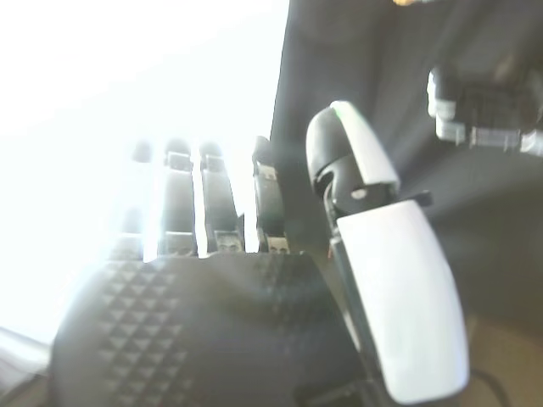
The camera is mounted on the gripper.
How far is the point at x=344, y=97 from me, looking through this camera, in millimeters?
Approximately 641 millimeters

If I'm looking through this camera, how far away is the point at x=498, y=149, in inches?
Approximately 25.4 inches

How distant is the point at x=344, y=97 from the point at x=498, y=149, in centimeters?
Approximately 41.1 centimeters

